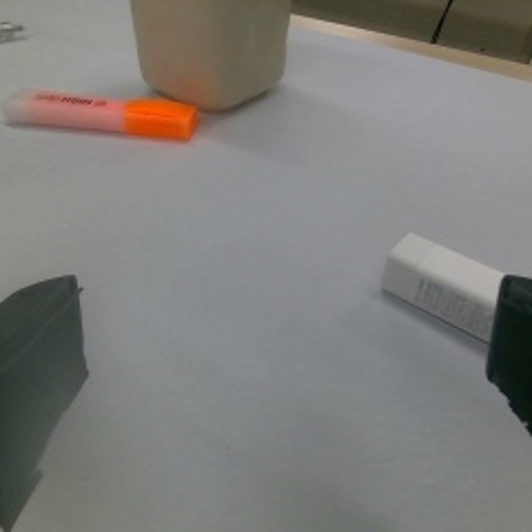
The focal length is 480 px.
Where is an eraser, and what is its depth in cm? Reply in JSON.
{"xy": [435, 278], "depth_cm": 17.6}
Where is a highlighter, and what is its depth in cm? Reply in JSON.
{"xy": [162, 118], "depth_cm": 28.0}
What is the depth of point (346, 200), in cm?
24.3
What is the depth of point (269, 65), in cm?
31.0
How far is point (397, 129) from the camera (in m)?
0.298
